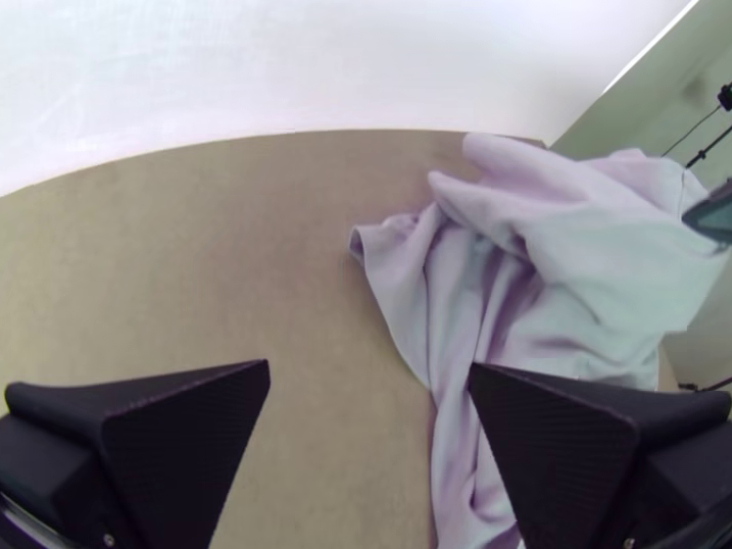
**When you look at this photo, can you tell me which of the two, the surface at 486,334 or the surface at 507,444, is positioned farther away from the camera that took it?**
surface at 486,334

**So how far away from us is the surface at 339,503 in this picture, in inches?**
6.0

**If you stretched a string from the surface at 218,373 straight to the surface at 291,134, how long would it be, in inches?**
9.0

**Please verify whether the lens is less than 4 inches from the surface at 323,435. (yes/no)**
No.

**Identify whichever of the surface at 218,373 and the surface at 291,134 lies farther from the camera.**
surface at 291,134

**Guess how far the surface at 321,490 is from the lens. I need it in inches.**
6.0

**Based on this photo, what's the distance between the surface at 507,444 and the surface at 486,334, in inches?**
5.8

